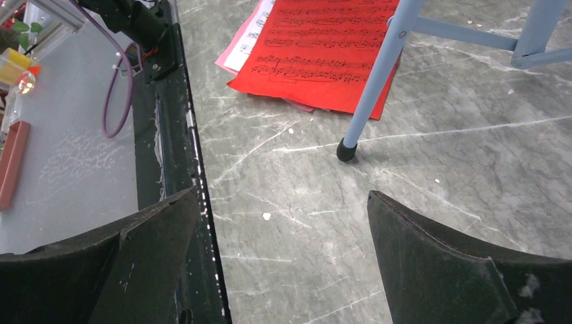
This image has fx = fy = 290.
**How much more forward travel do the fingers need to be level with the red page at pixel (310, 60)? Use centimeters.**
26.0 centimeters

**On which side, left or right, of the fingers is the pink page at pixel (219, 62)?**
left

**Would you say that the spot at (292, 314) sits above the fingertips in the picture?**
no

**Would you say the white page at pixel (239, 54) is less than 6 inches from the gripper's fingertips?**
no

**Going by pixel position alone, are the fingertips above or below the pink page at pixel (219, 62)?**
below

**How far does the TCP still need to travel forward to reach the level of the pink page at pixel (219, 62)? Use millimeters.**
335 millimeters

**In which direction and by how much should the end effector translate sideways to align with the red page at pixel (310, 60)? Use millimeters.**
30 millimeters to the right

